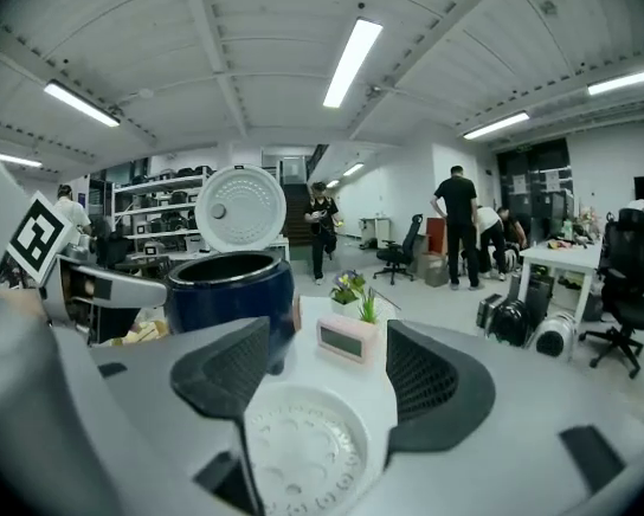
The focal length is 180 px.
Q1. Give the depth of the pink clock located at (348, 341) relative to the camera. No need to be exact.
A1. 0.4 m

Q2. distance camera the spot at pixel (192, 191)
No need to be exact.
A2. 2.5 m

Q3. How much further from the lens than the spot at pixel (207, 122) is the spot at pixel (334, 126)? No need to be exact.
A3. 0.6 m

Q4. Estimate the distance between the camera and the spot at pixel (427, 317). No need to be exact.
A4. 1.7 m

